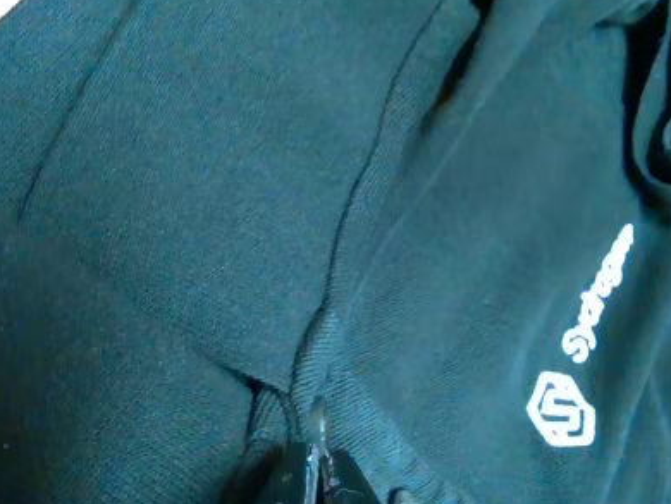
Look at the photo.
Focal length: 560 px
gripper move toward the dark fabric near (264, 186): left by 0.5 in, up by 1.4 in and forward by 2.0 in
sideways move to the white logo near (558, 410): right by 2.9 in
fingers to the white logo near (558, 410) forward along the gripper's axis: 2.7 in
